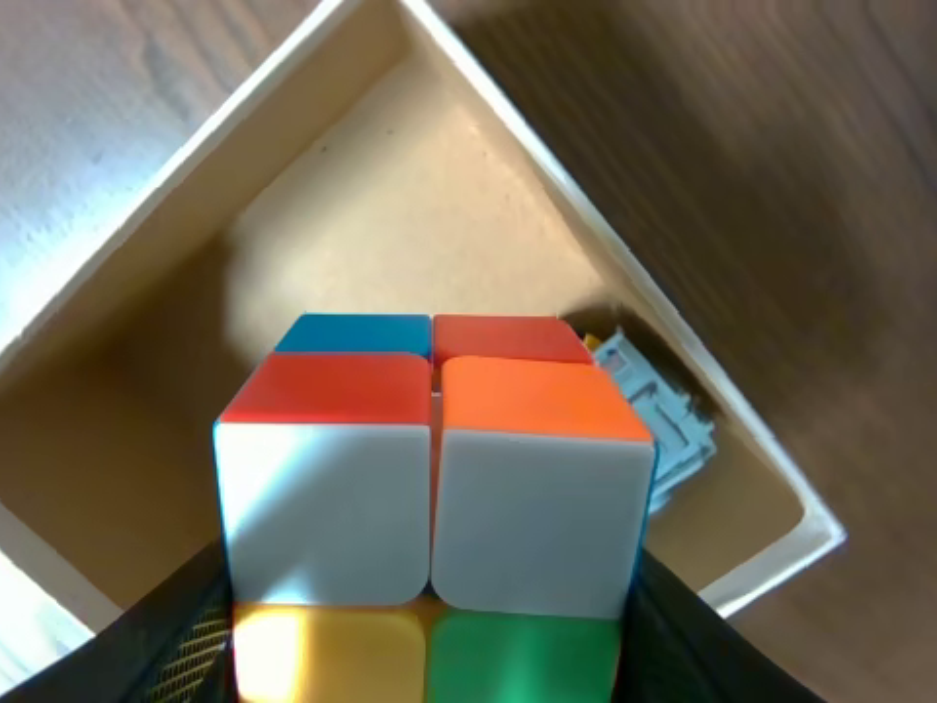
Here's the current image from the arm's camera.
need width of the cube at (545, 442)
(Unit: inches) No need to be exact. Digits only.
1
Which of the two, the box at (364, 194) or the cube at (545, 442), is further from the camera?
box
